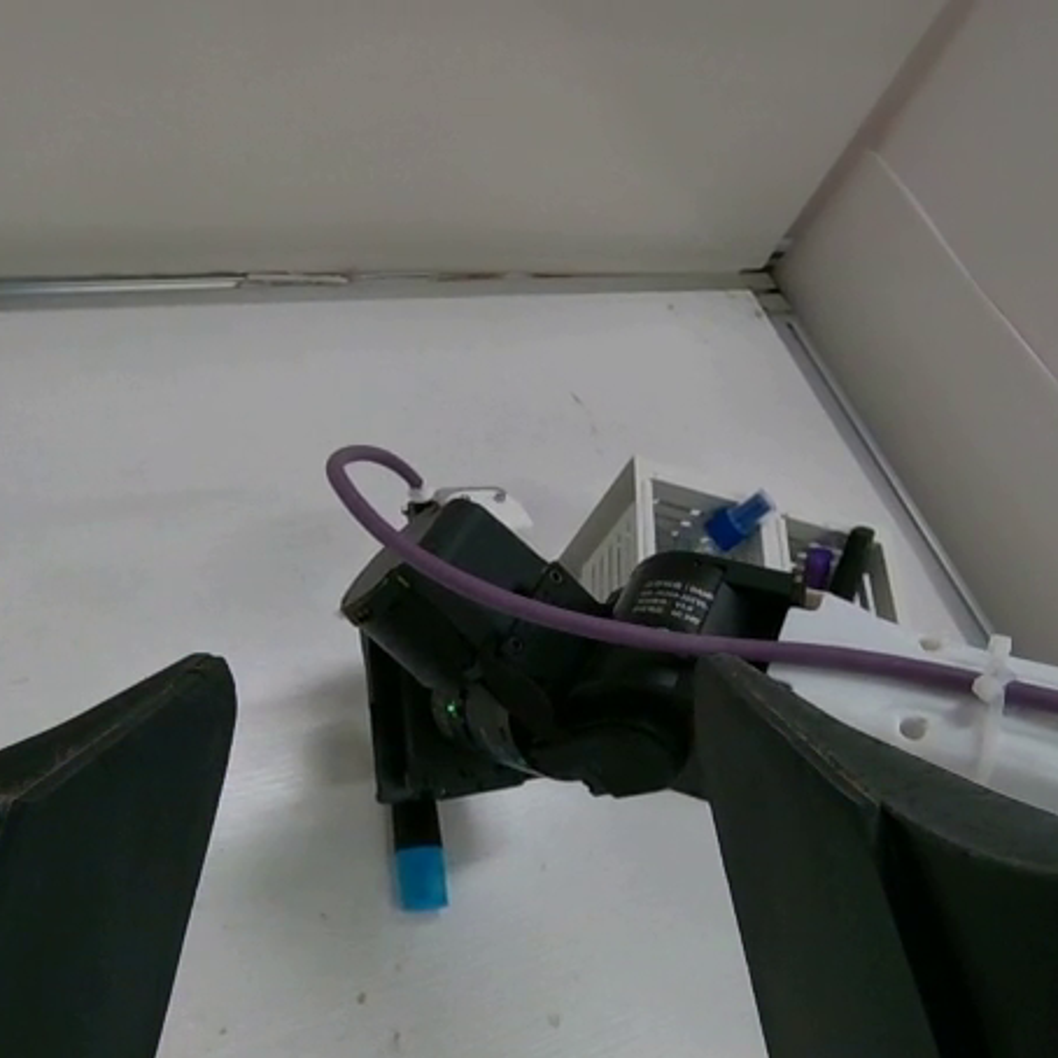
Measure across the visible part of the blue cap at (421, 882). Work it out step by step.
True size ≈ 3.5 cm
Edge pixels: (418, 846), (425, 911)
Apparent size = √((425 - 418)² + (911 - 846)²) = 65 px
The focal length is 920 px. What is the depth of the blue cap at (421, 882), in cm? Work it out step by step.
Depth = focal length · true size / apparent size = 920 · 3.5 / 65 = 49.5 cm
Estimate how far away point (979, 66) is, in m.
0.74
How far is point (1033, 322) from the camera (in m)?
0.74
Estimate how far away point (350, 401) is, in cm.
67.3
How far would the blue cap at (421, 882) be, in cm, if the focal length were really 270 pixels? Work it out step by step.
Depth = focal length · true size / apparent size = 270 · 3.5 / 65 = 14.5 cm
